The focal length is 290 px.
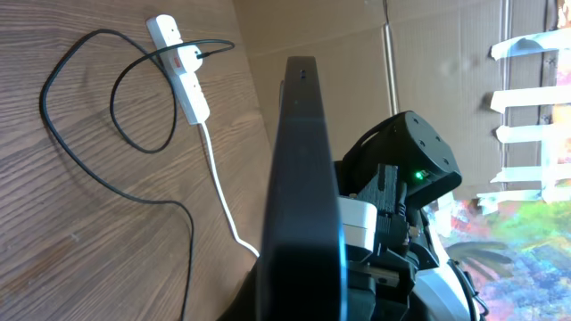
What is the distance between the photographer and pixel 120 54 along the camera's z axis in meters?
0.446

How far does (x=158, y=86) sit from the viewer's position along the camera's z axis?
51.9 cm

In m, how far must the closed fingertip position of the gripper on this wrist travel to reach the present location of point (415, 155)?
0.147

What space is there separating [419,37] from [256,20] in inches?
19.26

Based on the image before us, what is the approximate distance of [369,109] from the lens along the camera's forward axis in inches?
36.32

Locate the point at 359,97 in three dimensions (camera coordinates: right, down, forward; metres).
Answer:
(0.232, -0.200, 0.916)

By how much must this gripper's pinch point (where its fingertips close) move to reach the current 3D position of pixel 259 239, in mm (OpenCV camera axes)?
(-78, 193, 744)

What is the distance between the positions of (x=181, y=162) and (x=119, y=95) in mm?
165

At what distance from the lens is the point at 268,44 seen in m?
0.923

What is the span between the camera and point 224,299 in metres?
0.624

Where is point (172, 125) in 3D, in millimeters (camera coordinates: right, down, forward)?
(-213, -67, 542)

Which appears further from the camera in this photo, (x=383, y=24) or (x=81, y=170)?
(x=383, y=24)

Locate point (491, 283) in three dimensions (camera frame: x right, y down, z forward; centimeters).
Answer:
(75.7, 45.5, 106.2)

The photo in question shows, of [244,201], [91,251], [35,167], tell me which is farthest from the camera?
[244,201]

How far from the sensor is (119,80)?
1.245ft

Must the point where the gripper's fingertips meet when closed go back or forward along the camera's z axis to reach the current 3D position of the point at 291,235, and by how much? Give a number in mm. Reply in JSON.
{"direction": "back", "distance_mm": 45}

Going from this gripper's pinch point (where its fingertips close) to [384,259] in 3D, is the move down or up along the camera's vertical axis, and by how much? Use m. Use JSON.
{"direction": "down", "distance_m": 0.031}

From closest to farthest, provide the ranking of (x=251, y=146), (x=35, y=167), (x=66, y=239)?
(x=35, y=167)
(x=66, y=239)
(x=251, y=146)

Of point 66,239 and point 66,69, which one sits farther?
point 66,69

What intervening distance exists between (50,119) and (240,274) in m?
0.523

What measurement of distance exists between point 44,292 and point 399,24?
0.938m

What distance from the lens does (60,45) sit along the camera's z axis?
35.6 centimetres

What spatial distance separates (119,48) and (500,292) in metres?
1.388

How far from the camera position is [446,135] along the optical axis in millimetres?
900

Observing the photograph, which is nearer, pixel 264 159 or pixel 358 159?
pixel 358 159

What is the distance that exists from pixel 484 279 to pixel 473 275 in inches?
1.65

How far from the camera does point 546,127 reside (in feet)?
2.727
